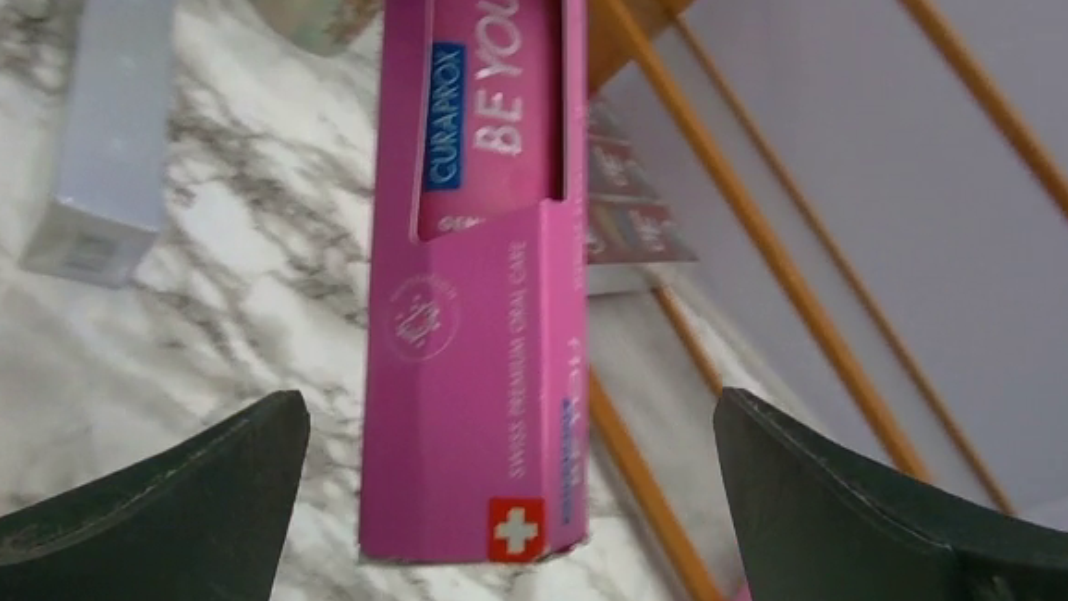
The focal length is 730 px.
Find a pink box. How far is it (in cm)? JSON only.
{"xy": [475, 435], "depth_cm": 12.4}
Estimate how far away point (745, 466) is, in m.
0.127
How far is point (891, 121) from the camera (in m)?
0.580
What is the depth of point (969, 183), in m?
0.588
